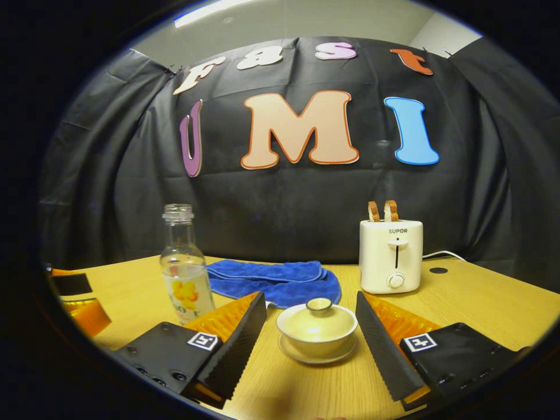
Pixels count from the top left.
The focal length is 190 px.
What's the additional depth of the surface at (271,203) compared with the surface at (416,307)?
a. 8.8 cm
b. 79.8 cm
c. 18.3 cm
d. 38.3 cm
d. 38.3 cm
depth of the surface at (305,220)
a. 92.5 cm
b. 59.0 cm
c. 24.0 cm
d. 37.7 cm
b. 59.0 cm
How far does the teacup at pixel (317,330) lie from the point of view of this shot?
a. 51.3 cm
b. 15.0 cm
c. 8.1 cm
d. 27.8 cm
b. 15.0 cm
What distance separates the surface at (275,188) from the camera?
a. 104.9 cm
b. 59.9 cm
b. 59.9 cm
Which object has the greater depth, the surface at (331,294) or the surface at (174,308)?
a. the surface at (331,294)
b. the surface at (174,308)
a. the surface at (331,294)
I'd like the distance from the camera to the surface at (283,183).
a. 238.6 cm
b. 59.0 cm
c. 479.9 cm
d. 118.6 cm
b. 59.0 cm
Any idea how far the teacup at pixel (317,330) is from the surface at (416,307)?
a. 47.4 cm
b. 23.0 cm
b. 23.0 cm
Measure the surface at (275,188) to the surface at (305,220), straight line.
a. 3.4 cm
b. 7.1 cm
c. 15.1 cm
c. 15.1 cm
